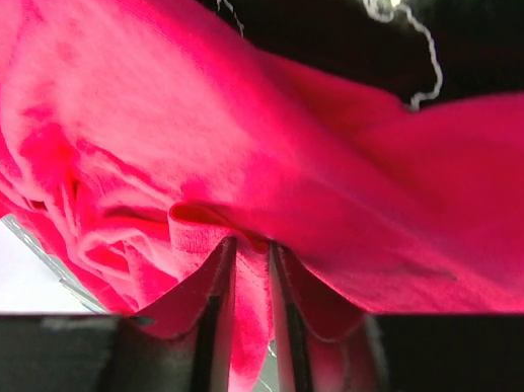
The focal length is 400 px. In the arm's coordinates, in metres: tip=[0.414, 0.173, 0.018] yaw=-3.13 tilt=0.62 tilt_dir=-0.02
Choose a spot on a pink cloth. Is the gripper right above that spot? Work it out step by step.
Pink cloth: at (100, 110)
Spot straight below the gripper: (251, 245)
Error right in the picture ≈ -0.065 m
Error up in the picture ≈ 0.037 m
Picture right, in the arm's axes = (cos(yaw), sin(yaw)) = (cos(-3.13), sin(-3.13)) = (-1.000, -0.012)
Picture up, in the arm's axes = (-sin(yaw), cos(yaw)) = (0.012, -1.000)
Move = error right · picture right + error up · picture up = -0.065 · (-1.000, -0.012) + 0.037 · (0.012, -1.000) = (0.065, -0.036) m
Goal = tip + move = (0.414, 0.173) + (0.065, -0.036) = (0.479, 0.137) m
Distance to move = √(0.065² + (-0.036)²) = 0.074 m
Lined up (within 0.02 m)? 0.074 ≥ 0.02, so no
